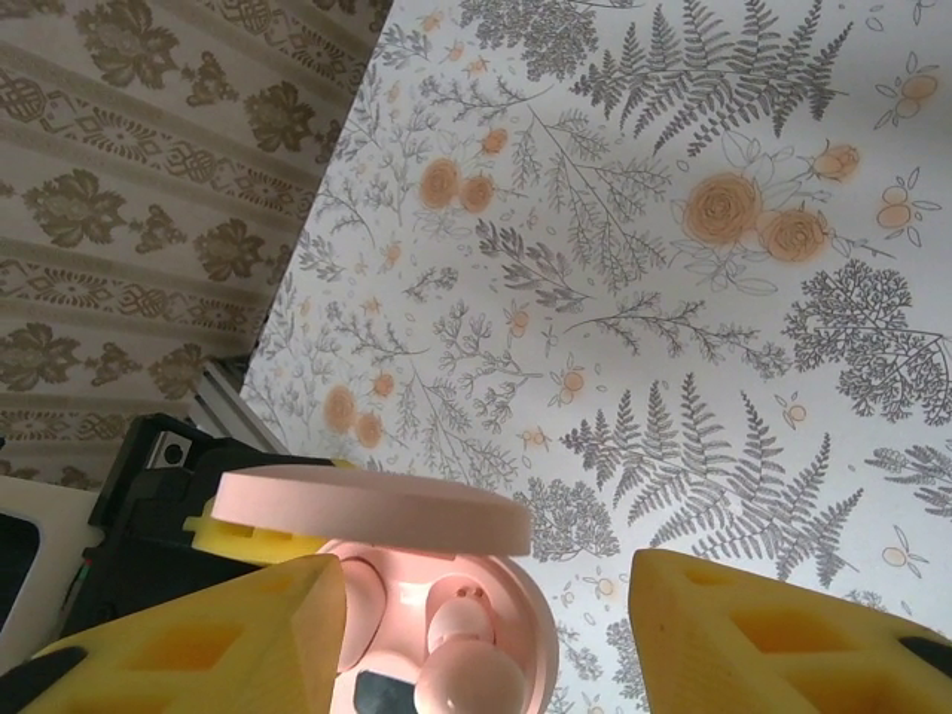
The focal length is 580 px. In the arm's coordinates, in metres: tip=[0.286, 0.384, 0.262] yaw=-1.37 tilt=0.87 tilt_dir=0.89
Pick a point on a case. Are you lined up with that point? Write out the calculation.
Case: pixel (521, 625)
Going straight down, the gripper lands at: (783, 497)
Gap right in the picture ≈ -0.002 m
Gap up in the picture ≈ -0.010 m
Picture right, in the arm's axes = (cos(yaw), sin(yaw)) = (cos(-1.37), sin(-1.37)) = (0.199, -0.980)
Picture up, in the arm's axes = (-sin(yaw), cos(yaw)) = (0.980, 0.199)
Move = gap right · picture right + gap up · picture up = -0.002 · (0.199, -0.980) + (-0.010) · (0.980, 0.199) = (-0.010, 0.000) m
Target = tip + move = (0.286, 0.384) + (-0.010, 0.000) = (0.276, 0.384) m
Distance to move = √((-0.010)² + 0.000²) = 0.010 m
Lined up (within 0.02 m)? 0.010 < 0.02, so yes
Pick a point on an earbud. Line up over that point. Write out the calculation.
Earbud: pixel (473, 677)
Going straight down, the gripper lands at: (783, 497)
Gap right in the picture ≈ -0.004 m
Gap up in the picture ≈ -0.015 m
Picture right, in the arm's axes = (cos(yaw), sin(yaw)) = (cos(-1.37), sin(-1.37)) = (0.199, -0.980)
Picture up, in the arm's axes = (-sin(yaw), cos(yaw)) = (0.980, 0.199)
Move = gap right · picture right + gap up · picture up = -0.004 · (0.199, -0.980) + (-0.015) · (0.980, 0.199) = (-0.015, 0.001) m
Target = tip + move = (0.286, 0.384) + (-0.015, 0.001) = (0.271, 0.385) m
Distance to move = √((-0.015)² + 0.001²) = 0.015 m
Lined up already (within 0.02 m)? 0.015 < 0.02, so yes
